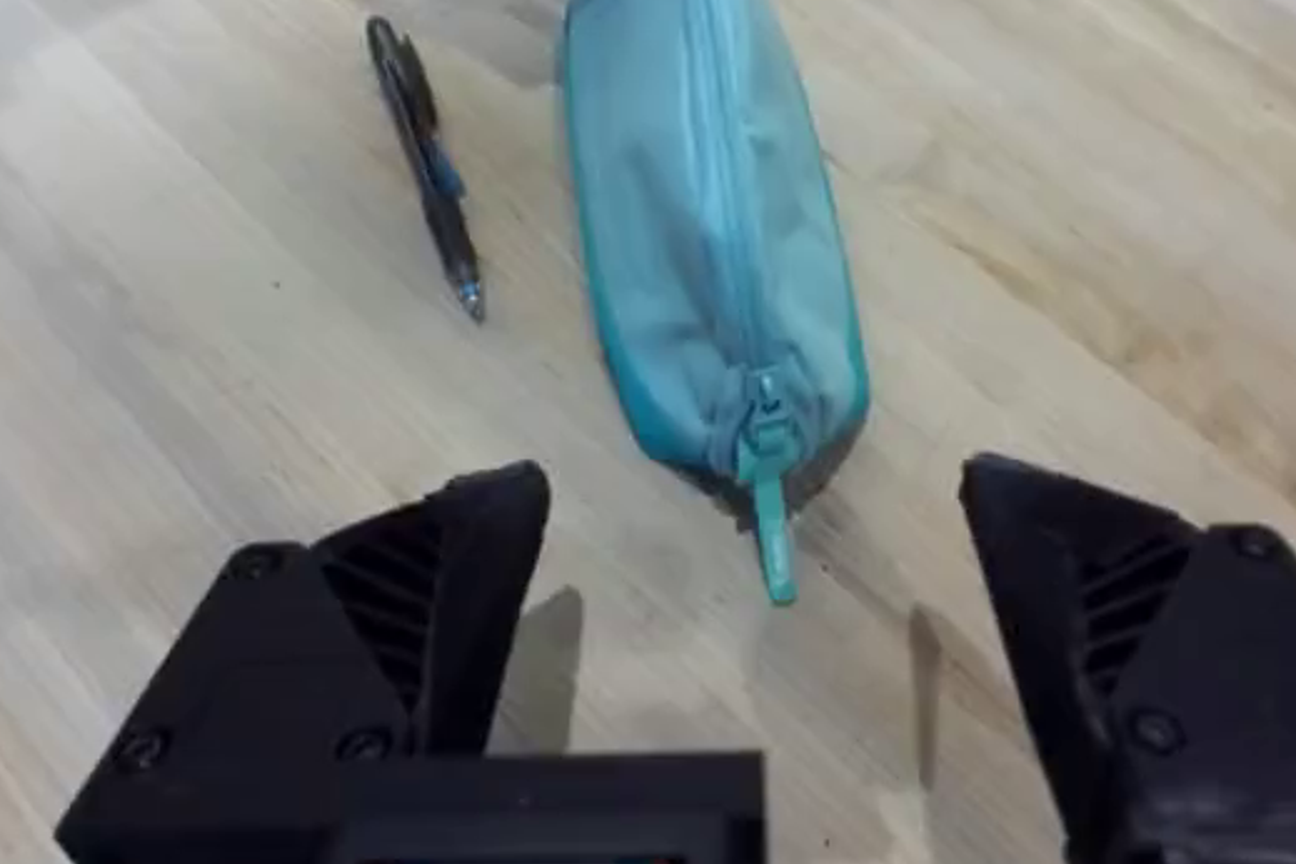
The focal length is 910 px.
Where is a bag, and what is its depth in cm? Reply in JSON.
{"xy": [707, 220], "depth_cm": 22.4}
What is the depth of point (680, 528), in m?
0.274
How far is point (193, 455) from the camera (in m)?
0.262
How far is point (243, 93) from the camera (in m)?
0.334
